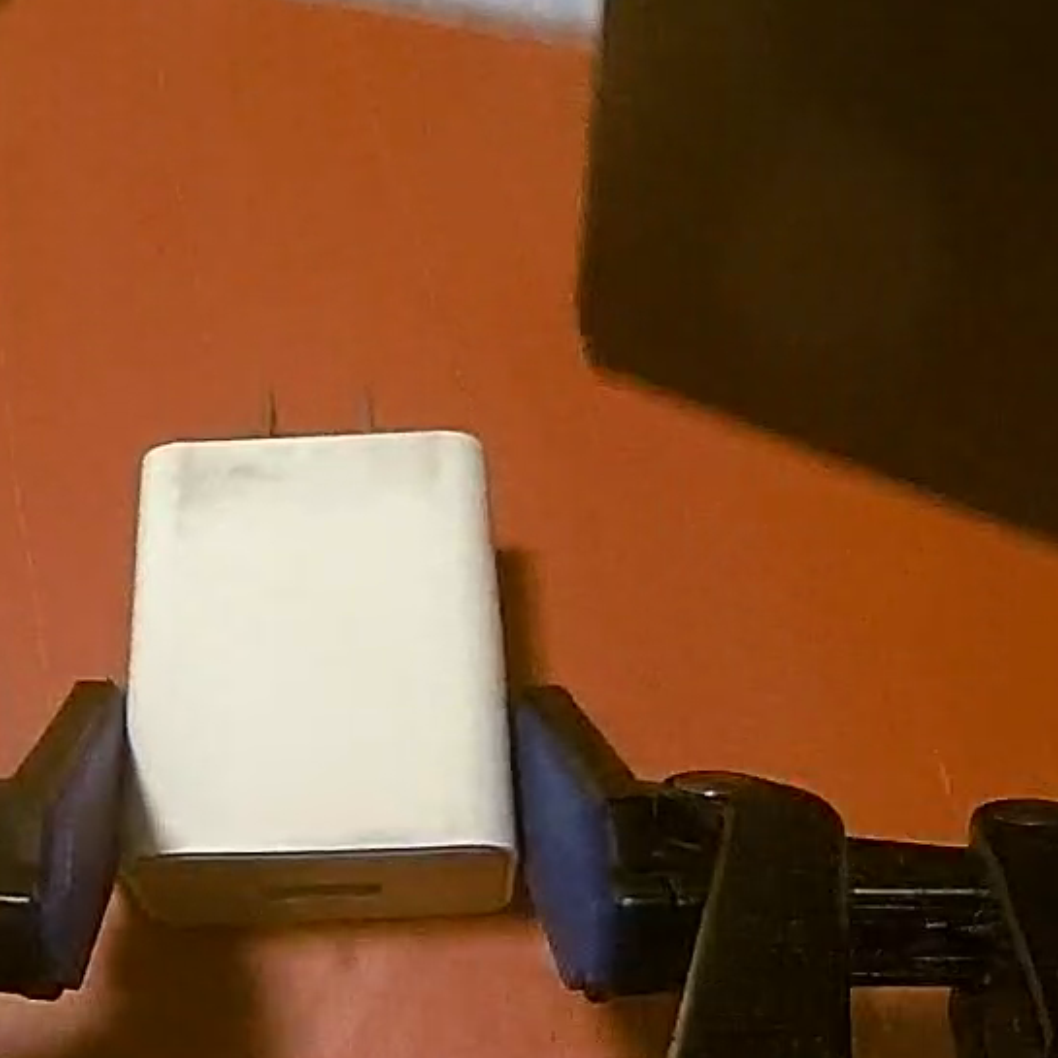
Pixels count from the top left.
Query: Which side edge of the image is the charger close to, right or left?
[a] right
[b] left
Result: [b]
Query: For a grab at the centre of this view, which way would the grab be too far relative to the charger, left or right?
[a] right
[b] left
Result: [a]
